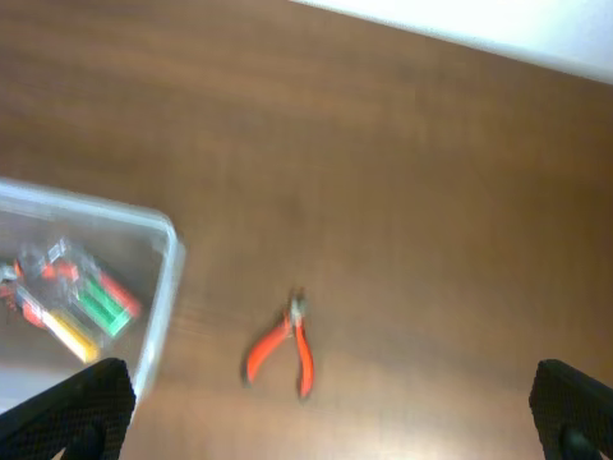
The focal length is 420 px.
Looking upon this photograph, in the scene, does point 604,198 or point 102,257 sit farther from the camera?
point 604,198

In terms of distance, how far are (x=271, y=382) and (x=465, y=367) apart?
0.223 m

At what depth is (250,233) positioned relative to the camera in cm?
47.3

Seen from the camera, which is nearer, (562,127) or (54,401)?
(54,401)

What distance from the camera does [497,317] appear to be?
0.479 meters

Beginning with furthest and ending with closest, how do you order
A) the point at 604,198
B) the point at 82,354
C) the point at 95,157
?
the point at 604,198
the point at 95,157
the point at 82,354

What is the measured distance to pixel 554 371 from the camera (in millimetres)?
83

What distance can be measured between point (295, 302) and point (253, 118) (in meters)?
0.220

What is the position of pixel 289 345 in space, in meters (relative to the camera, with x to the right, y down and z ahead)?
(-0.018, 0.127, 0.460)

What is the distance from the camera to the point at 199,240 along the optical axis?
46.9 centimetres

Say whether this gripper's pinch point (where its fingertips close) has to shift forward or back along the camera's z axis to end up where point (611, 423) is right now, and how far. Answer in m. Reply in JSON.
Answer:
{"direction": "back", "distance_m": 0.028}

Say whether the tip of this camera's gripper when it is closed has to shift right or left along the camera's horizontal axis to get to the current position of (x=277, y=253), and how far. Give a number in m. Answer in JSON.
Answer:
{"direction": "left", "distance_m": 0.037}

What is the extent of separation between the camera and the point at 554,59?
0.525 metres

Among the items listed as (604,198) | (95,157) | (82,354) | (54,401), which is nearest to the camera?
(54,401)

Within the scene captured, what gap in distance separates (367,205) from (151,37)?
1.059 feet

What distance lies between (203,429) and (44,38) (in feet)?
1.554

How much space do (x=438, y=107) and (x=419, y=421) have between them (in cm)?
37.3

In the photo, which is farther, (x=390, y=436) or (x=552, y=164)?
(x=552, y=164)

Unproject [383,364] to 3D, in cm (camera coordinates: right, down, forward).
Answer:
(8.8, 15.2, 46.3)

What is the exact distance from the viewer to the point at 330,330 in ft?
1.525

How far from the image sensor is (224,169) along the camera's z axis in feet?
1.578

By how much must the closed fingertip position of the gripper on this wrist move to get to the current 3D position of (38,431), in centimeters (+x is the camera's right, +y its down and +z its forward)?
(-4.8, -0.2, -2.6)

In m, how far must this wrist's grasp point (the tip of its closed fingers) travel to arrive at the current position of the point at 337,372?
0.386

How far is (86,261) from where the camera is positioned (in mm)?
457

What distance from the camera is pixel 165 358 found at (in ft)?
1.476

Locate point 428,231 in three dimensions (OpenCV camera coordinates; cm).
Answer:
(14.6, 0.2, 48.8)

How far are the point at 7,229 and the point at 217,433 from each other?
0.313 metres
